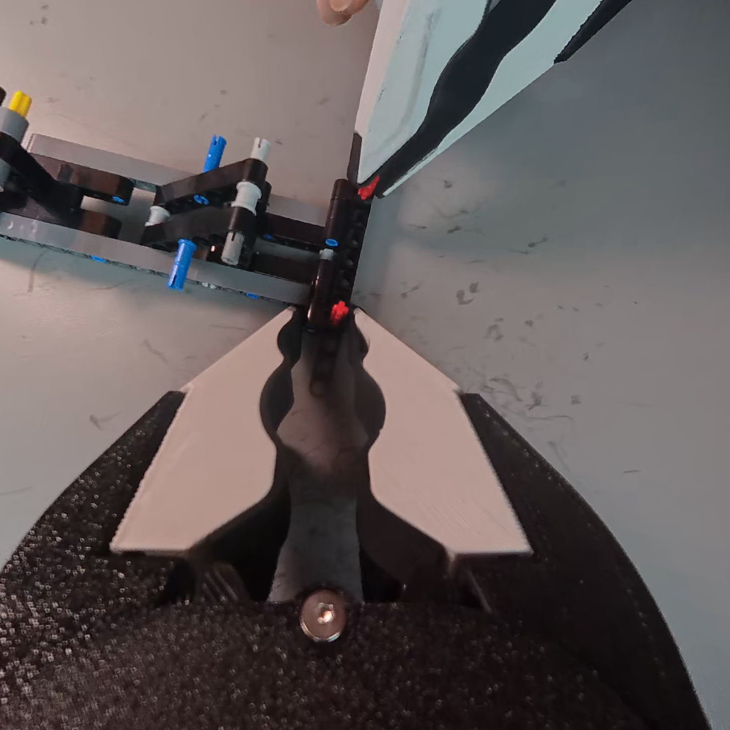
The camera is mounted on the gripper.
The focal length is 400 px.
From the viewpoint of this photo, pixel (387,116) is 11.7 cm away.
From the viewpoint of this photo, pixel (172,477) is 7.2 cm away.
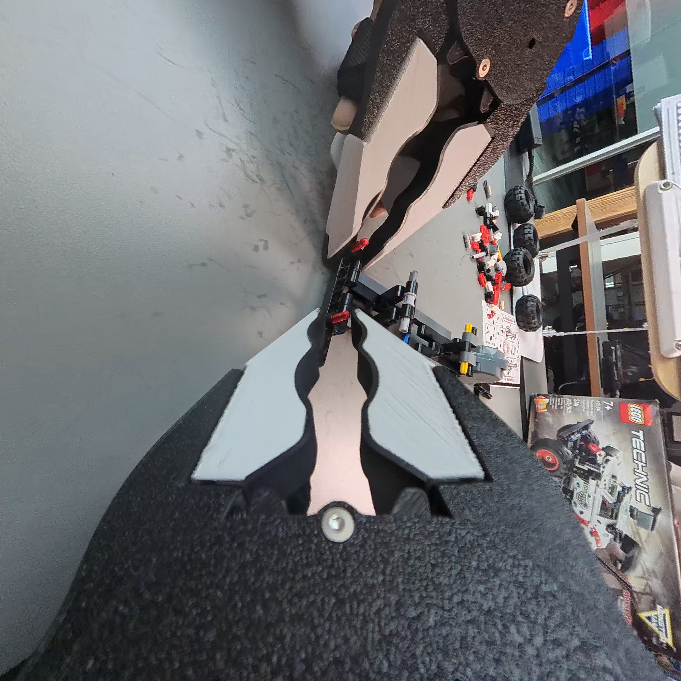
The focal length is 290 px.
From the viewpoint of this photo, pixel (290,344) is 10.7 cm away.
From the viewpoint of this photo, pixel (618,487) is 34.4 cm away.
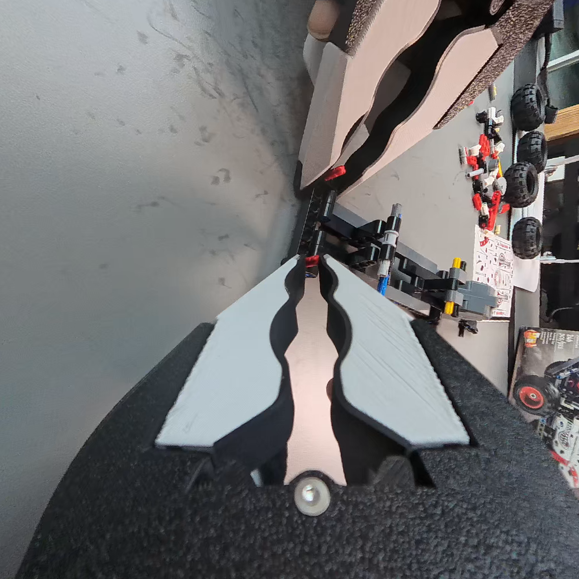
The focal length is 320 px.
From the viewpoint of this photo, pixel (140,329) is 12.6 cm away.
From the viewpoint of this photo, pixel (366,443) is 6.9 cm away.
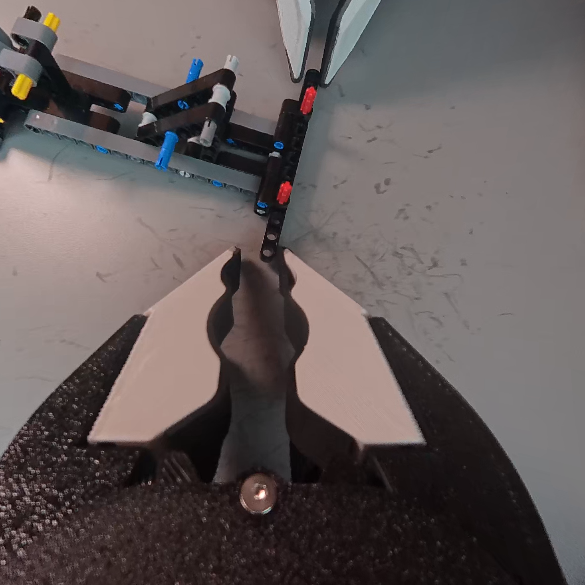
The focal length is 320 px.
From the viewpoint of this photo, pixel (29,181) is 15.2 cm away.
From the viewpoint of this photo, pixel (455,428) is 7.0 cm away.
